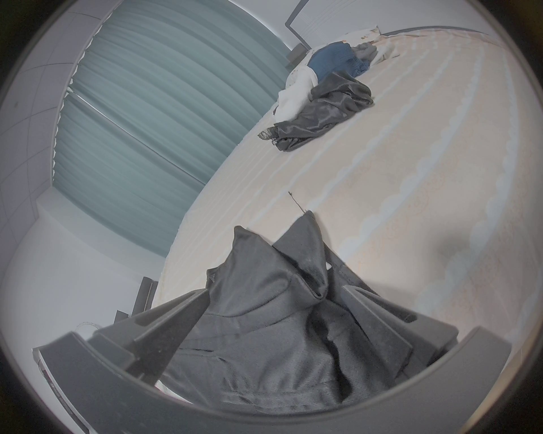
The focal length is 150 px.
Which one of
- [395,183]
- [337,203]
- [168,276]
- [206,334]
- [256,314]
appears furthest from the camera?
[168,276]

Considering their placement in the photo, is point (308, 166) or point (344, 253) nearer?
point (344, 253)

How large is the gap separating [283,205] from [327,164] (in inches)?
3.62

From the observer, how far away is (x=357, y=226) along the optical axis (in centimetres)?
12.8

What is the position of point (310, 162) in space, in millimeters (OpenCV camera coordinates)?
(68, -93, 235)

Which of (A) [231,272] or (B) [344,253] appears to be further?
(A) [231,272]

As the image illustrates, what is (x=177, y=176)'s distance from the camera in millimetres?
1523

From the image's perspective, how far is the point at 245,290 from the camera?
18.0 centimetres

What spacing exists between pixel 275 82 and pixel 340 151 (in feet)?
5.209

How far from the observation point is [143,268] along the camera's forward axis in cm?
189.2

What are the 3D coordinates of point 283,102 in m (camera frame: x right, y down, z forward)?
(0.031, -0.280, 0.299)

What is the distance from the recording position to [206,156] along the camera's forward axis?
4.808 ft

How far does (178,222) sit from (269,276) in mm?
2180

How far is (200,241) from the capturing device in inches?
18.90

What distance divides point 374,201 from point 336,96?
0.210m

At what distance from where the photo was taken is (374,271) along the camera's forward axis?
98 millimetres

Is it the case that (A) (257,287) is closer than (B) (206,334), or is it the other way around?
(A) (257,287)

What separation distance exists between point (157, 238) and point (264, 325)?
2607mm

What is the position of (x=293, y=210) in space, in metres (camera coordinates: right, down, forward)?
(0.032, -0.010, 0.208)

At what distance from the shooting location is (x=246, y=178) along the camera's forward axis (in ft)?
1.419

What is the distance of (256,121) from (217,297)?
5.227 feet

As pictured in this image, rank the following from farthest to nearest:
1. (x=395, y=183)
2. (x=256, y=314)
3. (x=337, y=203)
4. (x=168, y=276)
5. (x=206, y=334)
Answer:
(x=168, y=276) > (x=206, y=334) > (x=337, y=203) > (x=256, y=314) > (x=395, y=183)

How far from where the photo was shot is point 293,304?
117mm
